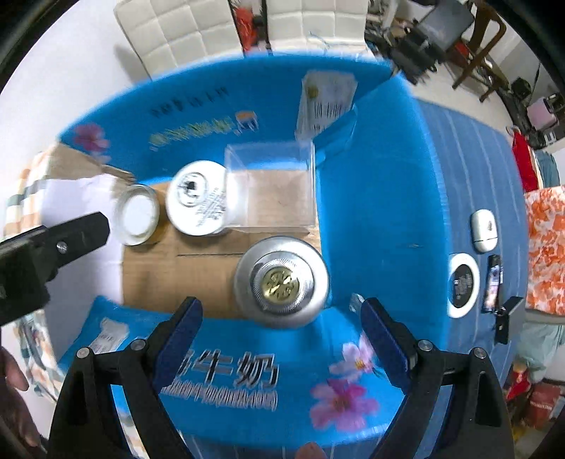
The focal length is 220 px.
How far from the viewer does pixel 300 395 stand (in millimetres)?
139

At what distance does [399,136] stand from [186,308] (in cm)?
16.3

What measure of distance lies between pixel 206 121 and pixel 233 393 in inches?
8.69

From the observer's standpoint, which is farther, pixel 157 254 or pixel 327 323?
pixel 157 254

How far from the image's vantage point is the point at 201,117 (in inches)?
5.52

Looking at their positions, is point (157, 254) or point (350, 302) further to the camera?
point (157, 254)

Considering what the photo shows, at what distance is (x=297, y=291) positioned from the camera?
6.26 inches

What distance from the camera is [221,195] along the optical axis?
0.185 metres

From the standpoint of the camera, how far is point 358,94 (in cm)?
12.1

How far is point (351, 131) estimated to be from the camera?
0.499 ft

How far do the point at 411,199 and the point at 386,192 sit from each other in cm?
2.1

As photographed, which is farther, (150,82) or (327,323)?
(327,323)

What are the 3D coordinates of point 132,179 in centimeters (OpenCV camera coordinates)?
(-16.9, -6.9, 20.0)

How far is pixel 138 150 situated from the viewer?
0.524ft

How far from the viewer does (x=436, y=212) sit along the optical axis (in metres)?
0.101

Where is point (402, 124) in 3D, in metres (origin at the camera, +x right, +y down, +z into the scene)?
(0.081, -0.076, 0.113)

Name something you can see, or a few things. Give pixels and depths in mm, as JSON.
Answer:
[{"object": "desk", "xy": [456, 170], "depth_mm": 218}]

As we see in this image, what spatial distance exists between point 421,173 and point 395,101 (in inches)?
2.16
